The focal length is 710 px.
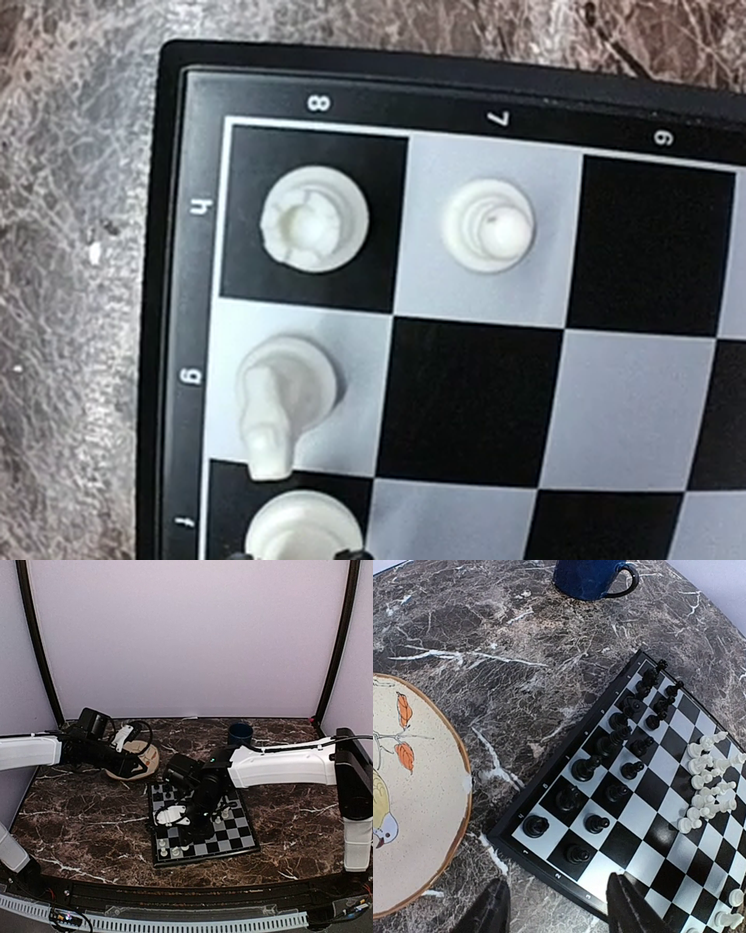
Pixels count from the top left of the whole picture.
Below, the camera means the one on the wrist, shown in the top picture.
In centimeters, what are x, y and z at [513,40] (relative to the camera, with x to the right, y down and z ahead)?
(2.9, -4.7, 13.6)

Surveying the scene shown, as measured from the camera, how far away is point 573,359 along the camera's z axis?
12.8 centimetres

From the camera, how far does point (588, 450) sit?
5.14 inches

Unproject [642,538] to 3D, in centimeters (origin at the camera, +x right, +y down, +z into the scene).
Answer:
(5.6, 5.3, 13.3)

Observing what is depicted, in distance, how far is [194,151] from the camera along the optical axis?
123mm

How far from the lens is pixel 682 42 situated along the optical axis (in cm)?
13.5

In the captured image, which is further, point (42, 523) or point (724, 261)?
point (42, 523)

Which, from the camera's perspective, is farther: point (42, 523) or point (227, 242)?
point (42, 523)

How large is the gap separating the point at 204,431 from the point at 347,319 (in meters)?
0.04

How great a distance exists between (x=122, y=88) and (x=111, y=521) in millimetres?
98

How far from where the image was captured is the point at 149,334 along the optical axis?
0.13 metres

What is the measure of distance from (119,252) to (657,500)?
4.79 inches

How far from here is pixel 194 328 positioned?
0.13m

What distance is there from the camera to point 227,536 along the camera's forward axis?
0.439 feet

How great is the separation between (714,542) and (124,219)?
0.14m

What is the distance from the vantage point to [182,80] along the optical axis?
0.12 m
